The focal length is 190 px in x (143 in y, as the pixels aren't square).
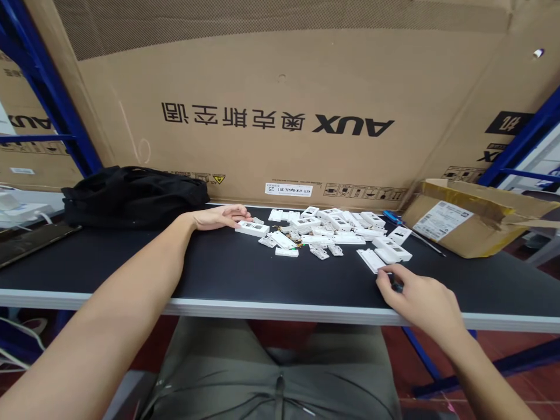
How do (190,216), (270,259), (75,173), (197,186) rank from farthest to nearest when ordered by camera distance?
(75,173) > (197,186) > (190,216) > (270,259)

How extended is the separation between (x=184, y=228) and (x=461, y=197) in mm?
599

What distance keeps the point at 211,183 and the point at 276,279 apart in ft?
1.34

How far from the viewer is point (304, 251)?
39.2cm

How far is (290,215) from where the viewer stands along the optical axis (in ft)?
1.80

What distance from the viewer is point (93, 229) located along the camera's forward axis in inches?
16.34

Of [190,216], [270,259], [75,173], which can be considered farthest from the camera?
[75,173]

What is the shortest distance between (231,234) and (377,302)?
12.71 inches

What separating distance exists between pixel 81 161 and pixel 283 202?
0.58 metres

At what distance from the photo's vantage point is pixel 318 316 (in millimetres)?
275

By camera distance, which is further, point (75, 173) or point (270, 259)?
point (75, 173)

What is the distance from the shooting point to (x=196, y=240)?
403 mm

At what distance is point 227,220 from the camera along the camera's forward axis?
0.41 metres

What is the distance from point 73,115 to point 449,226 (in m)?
0.97

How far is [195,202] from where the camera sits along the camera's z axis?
1.421ft

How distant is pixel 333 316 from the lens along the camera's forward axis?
27.9 centimetres

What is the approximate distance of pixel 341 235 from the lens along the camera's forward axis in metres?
0.47

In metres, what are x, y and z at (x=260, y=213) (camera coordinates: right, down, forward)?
(-0.060, 0.014, 0.544)

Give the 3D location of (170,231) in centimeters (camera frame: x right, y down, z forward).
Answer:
(-20.3, 5.4, 33.8)

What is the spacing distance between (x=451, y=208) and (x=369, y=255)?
0.858ft

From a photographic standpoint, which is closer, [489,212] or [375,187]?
[489,212]

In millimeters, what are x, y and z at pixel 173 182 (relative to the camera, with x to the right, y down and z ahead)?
(-247, -85, 419)
